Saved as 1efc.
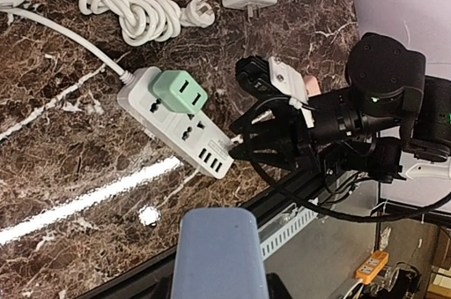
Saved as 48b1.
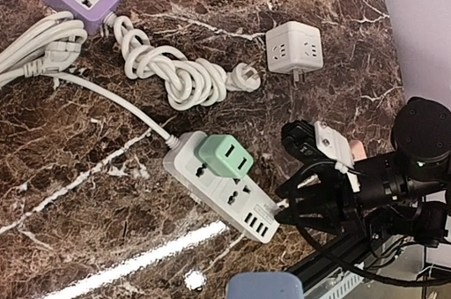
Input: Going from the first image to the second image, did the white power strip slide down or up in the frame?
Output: down
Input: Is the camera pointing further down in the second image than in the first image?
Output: no
